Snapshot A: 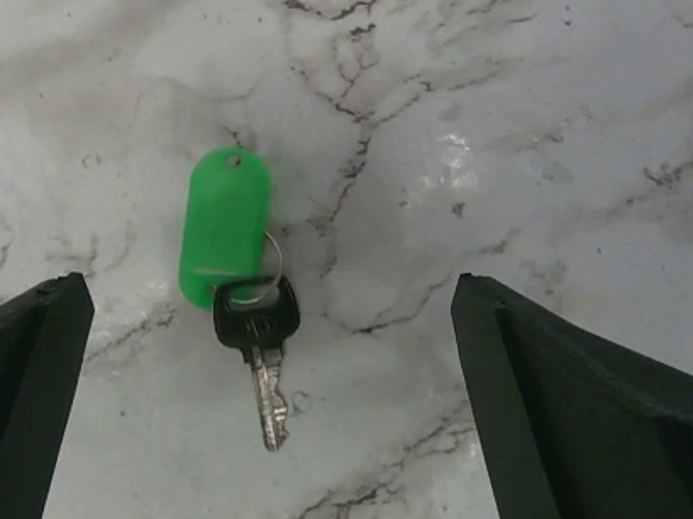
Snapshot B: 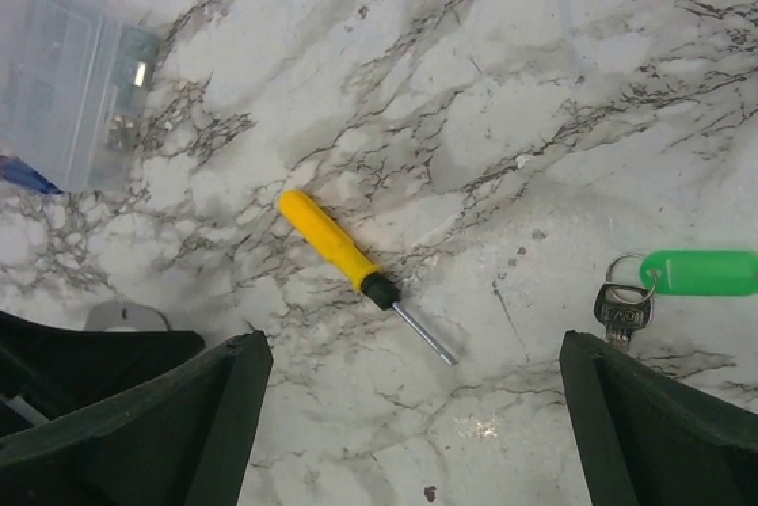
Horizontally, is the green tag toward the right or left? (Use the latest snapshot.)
right
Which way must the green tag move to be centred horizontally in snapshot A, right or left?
right
